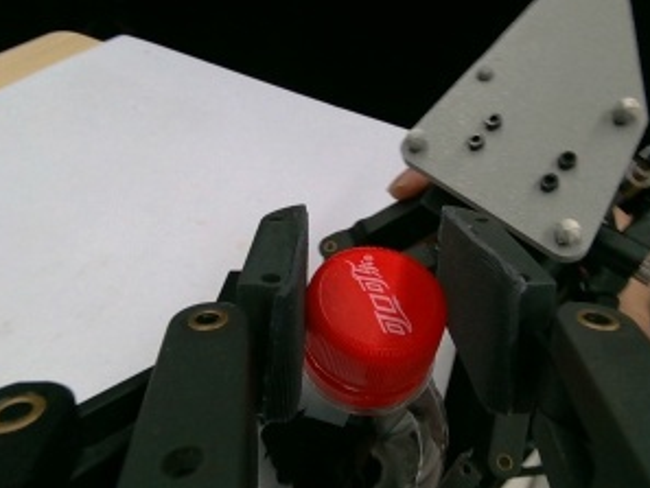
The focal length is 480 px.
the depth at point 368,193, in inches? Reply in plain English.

The camera is separated from point 368,193 by 18.0 inches.

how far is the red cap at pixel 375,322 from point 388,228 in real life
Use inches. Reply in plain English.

Going straight from point 388,228 to the red cap at pixel 375,322 covers 3.7 inches.

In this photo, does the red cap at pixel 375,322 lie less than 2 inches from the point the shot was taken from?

No

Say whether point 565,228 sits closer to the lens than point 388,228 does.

Yes

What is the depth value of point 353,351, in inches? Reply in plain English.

Point 353,351 is at a depth of 3.7 inches.

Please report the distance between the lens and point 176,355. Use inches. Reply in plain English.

The distance from the camera to point 176,355 is 2.6 inches.

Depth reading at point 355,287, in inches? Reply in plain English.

Looking through the camera, point 355,287 is about 4.2 inches away.

